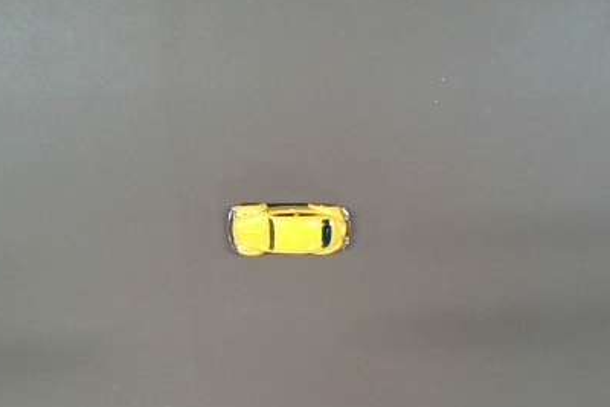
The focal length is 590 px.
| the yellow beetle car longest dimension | 111 mm. |
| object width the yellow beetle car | 46 mm. |
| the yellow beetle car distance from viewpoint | 528 mm. |
